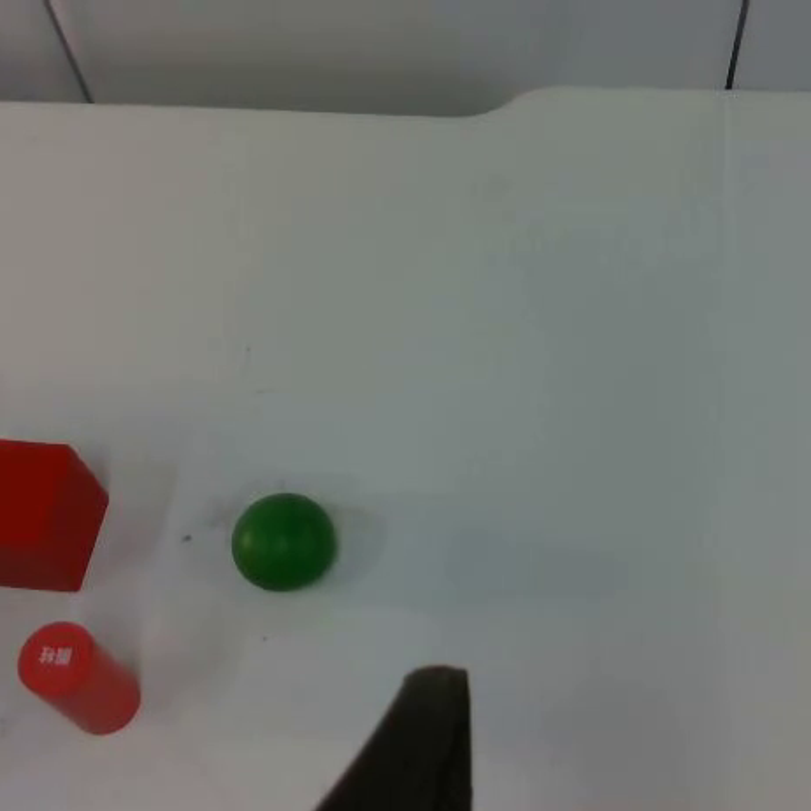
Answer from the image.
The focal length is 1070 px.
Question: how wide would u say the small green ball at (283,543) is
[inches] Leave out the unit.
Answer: 1.8

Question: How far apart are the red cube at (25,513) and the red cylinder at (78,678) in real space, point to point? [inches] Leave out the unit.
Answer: 3.3

